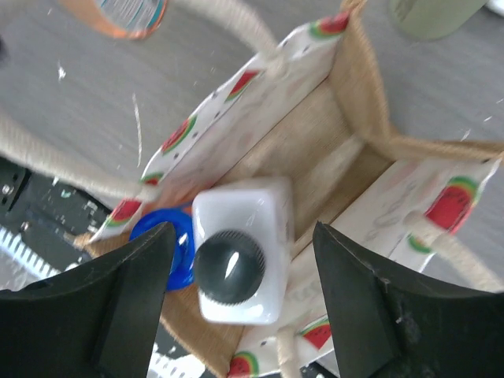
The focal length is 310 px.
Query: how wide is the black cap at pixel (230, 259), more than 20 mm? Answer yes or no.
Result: yes
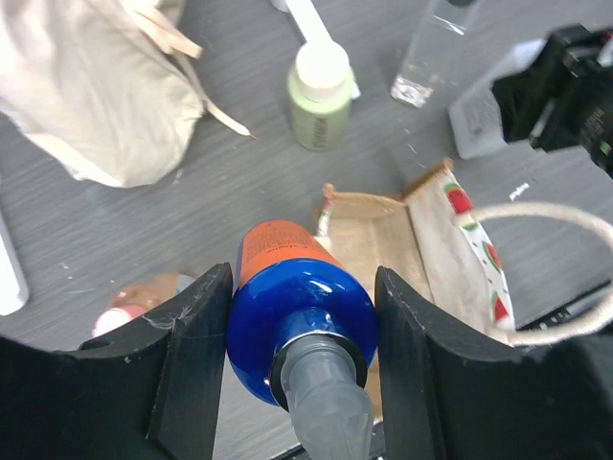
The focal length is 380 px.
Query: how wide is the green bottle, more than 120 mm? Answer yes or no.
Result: no
